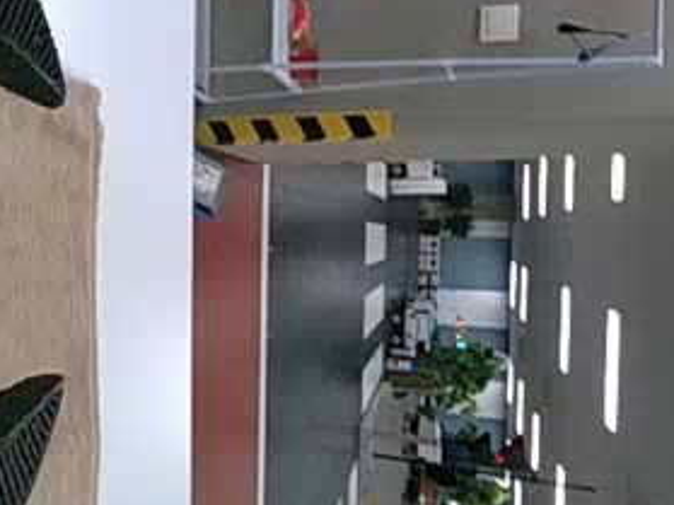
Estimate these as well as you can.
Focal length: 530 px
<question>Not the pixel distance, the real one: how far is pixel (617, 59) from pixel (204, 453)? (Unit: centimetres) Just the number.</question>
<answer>229.2</answer>
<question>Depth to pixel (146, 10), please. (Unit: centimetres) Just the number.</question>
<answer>36.1</answer>
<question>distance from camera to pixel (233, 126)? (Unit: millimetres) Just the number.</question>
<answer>2074</answer>
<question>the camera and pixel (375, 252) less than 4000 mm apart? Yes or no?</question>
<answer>no</answer>
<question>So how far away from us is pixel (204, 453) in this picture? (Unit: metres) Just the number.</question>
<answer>2.499</answer>
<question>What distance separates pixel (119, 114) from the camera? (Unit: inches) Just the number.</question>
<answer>13.4</answer>
